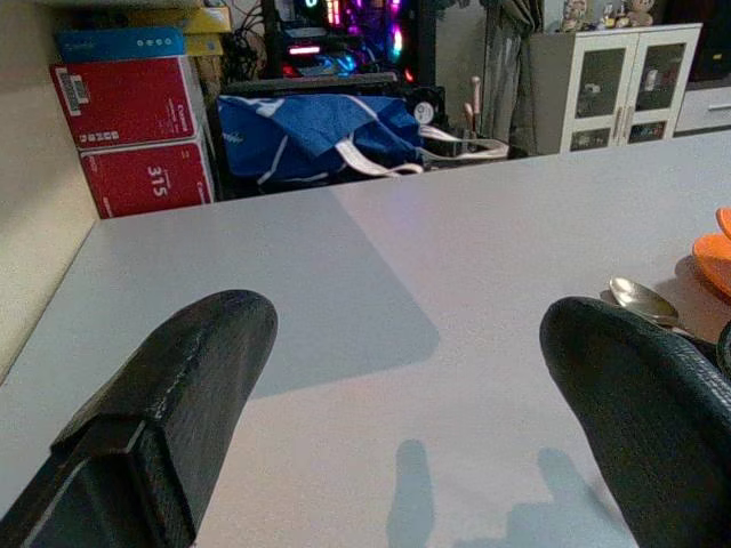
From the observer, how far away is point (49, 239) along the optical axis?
47.4cm

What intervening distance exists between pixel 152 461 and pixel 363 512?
0.664 feet

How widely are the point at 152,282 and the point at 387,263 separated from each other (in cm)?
23.5

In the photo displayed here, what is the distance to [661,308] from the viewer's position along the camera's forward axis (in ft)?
1.211

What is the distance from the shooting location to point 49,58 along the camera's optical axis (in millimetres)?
559

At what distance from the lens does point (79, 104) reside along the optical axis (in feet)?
1.884

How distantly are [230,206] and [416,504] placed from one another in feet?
1.684

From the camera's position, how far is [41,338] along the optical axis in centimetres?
38.2

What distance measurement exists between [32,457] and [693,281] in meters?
0.516

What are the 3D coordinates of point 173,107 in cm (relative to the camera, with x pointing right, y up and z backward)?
(-25.9, 21.8, -60.9)

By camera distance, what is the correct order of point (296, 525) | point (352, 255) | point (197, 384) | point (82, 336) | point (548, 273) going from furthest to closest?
point (352, 255) → point (548, 273) → point (82, 336) → point (296, 525) → point (197, 384)

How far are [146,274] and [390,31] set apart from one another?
96.2 centimetres

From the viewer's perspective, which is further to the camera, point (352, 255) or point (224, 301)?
point (352, 255)

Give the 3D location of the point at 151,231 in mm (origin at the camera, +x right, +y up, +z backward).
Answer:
(-274, 53, -581)

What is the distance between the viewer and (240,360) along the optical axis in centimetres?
8.8

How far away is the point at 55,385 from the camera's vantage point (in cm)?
33.2

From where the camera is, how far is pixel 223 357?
79 millimetres

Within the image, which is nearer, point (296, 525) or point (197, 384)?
point (197, 384)

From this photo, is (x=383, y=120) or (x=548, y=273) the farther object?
(x=383, y=120)

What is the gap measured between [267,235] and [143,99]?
0.821ft

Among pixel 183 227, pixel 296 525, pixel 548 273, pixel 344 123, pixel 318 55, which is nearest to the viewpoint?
pixel 296 525

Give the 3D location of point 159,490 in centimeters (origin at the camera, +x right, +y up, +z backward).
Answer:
(-2.8, -2.9, -6.1)

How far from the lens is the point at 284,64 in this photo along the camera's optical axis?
112.6cm
